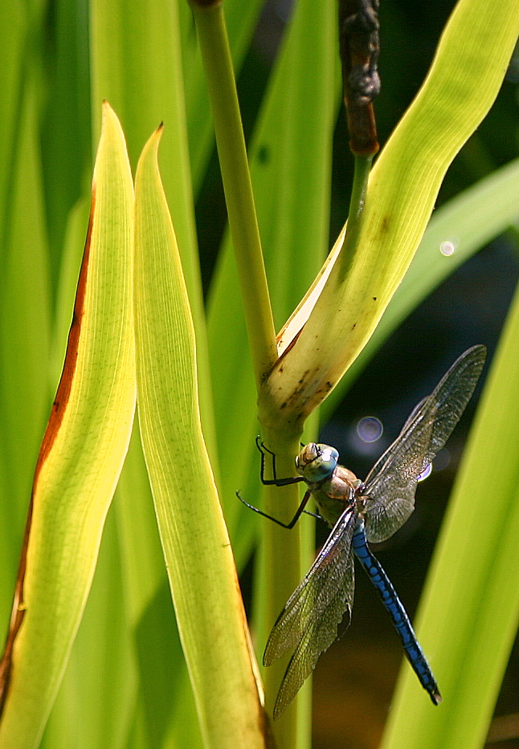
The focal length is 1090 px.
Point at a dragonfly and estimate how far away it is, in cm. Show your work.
Pixel: (359, 528)
Endpoints: (275, 718), (468, 348)
Apparent span = √((468 − 275)² + (718 − 348)²) = 417 px
Real span ≈ 9.8 cm
Distance = focal length × real span ÷ apparent span = 1090 × 9.8 ÷ 417 = 25.6 cm
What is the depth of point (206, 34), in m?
0.15
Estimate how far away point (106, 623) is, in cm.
24.2
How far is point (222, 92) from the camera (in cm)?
15.5
